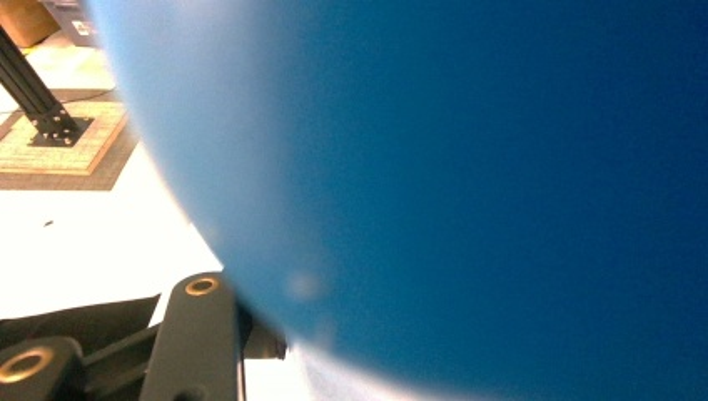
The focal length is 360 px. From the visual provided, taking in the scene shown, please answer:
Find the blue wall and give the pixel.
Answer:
[501, 167]

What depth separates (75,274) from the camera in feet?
3.508

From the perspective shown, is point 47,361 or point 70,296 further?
point 70,296

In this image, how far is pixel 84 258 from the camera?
1.106 m

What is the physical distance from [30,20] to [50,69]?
1.163ft

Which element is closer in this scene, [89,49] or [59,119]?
[59,119]

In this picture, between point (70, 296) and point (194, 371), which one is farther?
point (70, 296)

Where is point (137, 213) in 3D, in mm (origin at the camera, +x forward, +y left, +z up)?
(1226, 732, -44)

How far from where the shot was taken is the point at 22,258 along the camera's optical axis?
1.104m

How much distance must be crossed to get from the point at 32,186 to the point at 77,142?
0.221m

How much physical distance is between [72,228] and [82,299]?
0.961ft

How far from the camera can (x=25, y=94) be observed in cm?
126.5

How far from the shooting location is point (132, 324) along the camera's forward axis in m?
0.426

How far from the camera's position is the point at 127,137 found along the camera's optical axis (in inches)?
57.95

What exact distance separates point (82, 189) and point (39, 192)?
145 mm

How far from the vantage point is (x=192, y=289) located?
8.5 cm

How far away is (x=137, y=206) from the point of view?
1244 mm

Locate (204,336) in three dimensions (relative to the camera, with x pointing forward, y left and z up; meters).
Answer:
(0.072, 0.030, -0.027)
